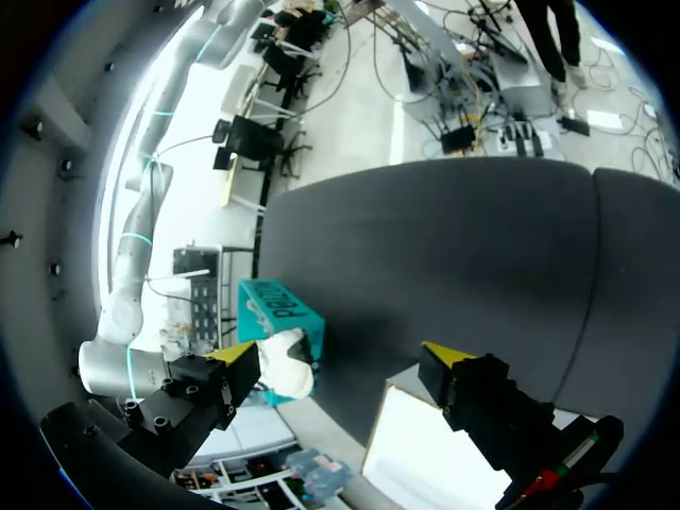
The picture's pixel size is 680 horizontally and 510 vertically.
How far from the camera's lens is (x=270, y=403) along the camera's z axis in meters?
0.554

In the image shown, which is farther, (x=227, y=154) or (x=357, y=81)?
(x=227, y=154)

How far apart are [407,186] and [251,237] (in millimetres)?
3140

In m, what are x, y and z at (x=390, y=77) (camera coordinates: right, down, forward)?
(0.422, -1.600, 1.424)

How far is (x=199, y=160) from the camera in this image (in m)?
2.460

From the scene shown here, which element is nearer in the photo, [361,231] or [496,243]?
[496,243]

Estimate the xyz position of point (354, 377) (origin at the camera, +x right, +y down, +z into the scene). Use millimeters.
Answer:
(32, 290, 507)

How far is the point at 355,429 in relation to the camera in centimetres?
48.6

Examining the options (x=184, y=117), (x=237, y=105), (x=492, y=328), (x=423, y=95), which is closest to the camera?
(x=492, y=328)

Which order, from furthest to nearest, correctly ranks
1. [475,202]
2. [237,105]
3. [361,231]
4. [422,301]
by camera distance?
[237,105], [361,231], [422,301], [475,202]

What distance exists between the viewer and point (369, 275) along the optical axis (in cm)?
49.1

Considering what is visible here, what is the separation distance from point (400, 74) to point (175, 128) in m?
2.984

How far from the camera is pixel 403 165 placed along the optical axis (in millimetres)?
426

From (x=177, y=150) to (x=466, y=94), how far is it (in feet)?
10.916

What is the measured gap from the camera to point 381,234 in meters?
0.466

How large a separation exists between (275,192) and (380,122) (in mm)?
1947

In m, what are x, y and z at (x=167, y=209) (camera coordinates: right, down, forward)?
(-2.357, -0.700, 2.307)

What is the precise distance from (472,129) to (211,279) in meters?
3.019

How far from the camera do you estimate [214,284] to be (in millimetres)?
2573

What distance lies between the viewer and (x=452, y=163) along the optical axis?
33.7 centimetres

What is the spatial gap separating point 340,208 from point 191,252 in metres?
2.522

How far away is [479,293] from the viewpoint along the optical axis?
29.7 cm
